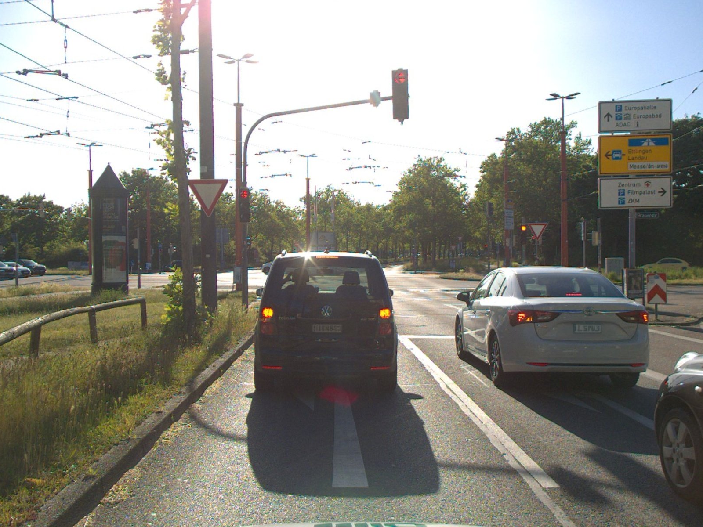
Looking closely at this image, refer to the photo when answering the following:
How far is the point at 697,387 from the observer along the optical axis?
4697mm

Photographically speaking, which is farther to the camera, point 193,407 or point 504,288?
point 504,288

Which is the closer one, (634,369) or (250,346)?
(634,369)

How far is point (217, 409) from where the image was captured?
728 centimetres

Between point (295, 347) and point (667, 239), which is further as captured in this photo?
point (667, 239)

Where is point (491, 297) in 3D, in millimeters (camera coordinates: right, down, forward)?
(1972, 452, 10076)

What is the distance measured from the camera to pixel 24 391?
17.2 ft

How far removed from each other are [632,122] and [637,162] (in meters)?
1.22

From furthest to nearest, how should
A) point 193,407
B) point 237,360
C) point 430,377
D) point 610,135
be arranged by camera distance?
point 610,135, point 237,360, point 430,377, point 193,407

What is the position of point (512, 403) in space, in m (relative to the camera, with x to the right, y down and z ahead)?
(1.78, 1.48, 7.89)

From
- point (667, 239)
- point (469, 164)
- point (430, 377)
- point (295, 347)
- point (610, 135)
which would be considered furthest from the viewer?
point (667, 239)

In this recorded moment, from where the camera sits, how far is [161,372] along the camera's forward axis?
8.28m

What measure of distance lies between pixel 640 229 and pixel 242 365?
229 ft

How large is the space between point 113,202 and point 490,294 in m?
22.9

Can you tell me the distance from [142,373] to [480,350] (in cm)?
481

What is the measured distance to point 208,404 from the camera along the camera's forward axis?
7.60 meters

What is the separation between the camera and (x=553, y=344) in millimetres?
8184

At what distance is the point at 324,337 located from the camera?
7853 millimetres

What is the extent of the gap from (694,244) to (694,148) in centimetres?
901

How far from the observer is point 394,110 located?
16944mm

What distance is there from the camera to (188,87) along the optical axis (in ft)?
40.6

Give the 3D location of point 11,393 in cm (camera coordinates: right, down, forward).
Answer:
(-295, 107, 608)

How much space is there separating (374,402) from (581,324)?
8.44 feet
